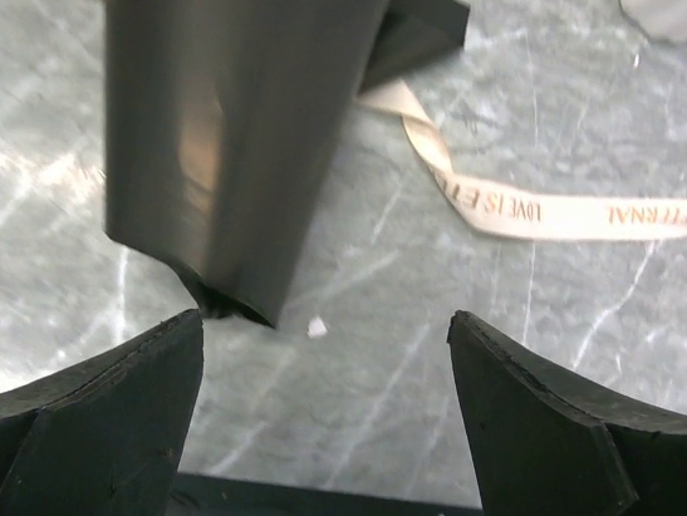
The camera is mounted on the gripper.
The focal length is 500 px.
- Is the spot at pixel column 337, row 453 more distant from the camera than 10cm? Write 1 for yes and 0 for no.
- 1
